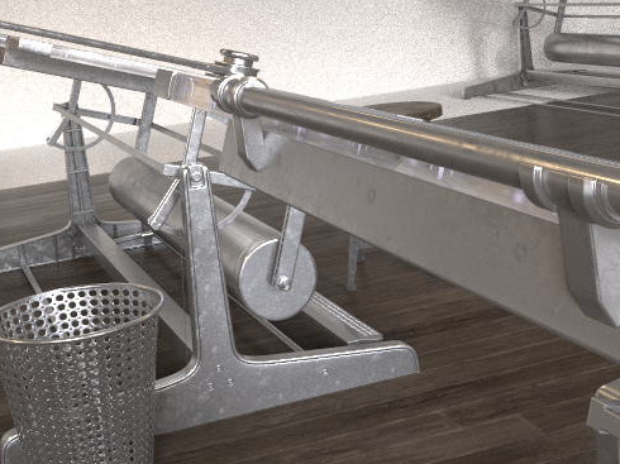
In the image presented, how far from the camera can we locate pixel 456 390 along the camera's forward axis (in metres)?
2.62

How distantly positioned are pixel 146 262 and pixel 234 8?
155 inches

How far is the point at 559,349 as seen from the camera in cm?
280

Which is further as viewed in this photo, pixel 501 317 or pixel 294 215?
pixel 501 317

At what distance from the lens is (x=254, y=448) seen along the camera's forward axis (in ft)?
7.94

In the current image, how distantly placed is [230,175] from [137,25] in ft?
22.3

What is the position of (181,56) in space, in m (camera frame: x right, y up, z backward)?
(-0.87, 1.19, -7.52)

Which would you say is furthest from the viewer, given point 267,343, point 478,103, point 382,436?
point 478,103

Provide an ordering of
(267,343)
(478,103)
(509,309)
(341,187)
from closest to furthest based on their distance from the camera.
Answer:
1. (509,309)
2. (341,187)
3. (267,343)
4. (478,103)

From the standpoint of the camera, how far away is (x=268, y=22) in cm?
769

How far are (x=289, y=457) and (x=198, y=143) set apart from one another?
2.29 feet

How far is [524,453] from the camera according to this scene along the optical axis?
7.49ft

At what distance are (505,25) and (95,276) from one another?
5274 millimetres

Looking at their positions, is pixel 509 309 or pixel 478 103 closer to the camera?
pixel 509 309

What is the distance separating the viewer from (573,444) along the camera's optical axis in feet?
7.55

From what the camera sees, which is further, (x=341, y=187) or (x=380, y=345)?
(x=380, y=345)

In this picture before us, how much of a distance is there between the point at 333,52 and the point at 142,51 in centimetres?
561

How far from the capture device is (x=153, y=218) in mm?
2501

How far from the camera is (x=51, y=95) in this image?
725 cm

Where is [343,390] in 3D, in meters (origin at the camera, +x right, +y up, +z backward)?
(0.08, -0.36, -2.68)

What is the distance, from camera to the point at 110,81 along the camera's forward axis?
7.92ft

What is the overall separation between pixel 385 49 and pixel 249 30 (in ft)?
3.43

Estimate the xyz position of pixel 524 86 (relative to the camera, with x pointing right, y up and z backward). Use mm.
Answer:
(1439, 975, -7500)
